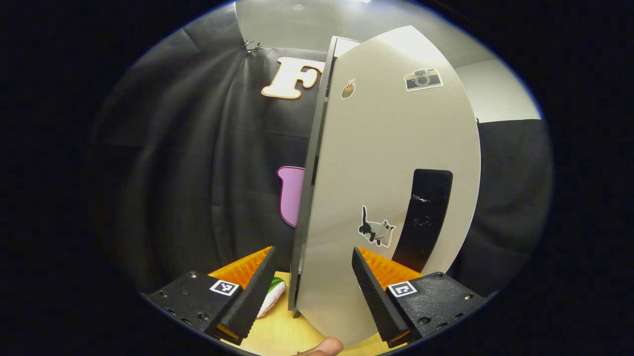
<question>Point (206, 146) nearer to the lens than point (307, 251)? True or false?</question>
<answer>false</answer>
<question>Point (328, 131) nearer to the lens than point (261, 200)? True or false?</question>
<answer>true</answer>
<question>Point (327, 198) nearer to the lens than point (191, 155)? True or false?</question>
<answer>true</answer>
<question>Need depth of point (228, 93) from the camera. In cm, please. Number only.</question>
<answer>52.8</answer>
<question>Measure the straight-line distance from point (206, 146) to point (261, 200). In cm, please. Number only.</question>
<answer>35.1</answer>
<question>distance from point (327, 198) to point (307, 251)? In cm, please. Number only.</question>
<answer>14.2</answer>
